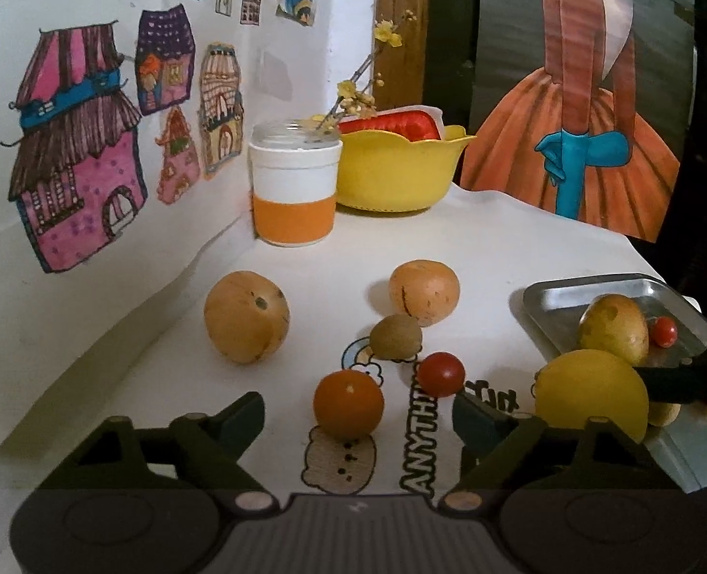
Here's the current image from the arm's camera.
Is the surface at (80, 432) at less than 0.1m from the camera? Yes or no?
no
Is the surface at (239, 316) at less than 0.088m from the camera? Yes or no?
no
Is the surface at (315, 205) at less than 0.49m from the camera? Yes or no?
yes
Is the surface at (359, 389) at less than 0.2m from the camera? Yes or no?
yes
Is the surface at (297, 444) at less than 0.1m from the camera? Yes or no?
no
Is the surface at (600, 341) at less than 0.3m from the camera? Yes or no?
yes
